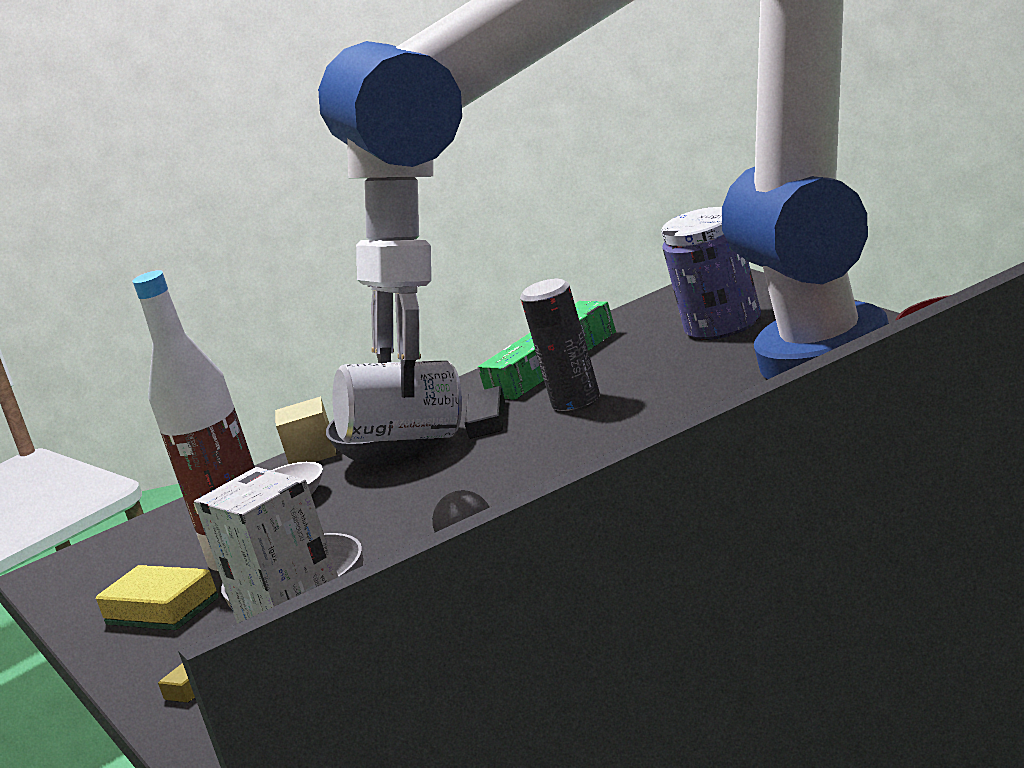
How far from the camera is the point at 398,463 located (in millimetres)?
2382

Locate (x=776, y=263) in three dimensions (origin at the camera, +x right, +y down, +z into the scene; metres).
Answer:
(0.260, -0.119, 2.242)

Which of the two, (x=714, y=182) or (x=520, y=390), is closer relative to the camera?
(x=520, y=390)

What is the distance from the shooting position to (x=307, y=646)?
1.503 meters

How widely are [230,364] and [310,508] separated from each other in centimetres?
306.0

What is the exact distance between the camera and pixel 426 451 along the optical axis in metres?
2.388

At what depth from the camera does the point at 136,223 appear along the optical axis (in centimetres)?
479.2

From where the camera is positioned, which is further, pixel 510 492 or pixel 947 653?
pixel 510 492

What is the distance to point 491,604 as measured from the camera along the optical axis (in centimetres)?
155.7

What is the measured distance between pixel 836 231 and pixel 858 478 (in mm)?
618

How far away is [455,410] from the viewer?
7.062 feet

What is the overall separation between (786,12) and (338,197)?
2.587 meters

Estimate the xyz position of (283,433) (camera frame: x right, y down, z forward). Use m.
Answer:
(-0.246, 0.053, 2.453)

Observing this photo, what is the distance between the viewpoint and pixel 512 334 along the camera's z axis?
15.686 ft

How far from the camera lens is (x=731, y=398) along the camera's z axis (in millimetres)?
1627

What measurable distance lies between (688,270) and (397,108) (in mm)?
481

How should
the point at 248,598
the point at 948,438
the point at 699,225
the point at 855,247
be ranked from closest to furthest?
the point at 948,438 → the point at 248,598 → the point at 855,247 → the point at 699,225
